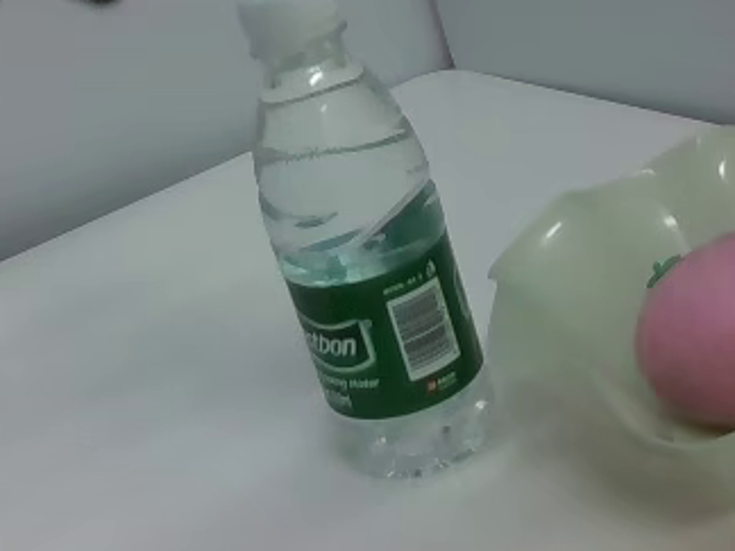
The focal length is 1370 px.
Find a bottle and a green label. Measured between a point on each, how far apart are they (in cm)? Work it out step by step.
Bottle: at (350, 198), depth ≈ 44.6 cm
Green label: at (391, 338), depth ≈ 45.9 cm
Difference in the image plane ≈ 4.9 cm
Depth difference = 45.9 - 44.6 = 1.3 cm
Straight-line distance = sqrt(difference in the image plane^2 + depth difference^2) = sqrt(4.9^2 + 1.3^2) = 5.1 cm
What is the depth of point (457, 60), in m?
0.92
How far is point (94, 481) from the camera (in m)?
0.55
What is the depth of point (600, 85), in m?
0.79
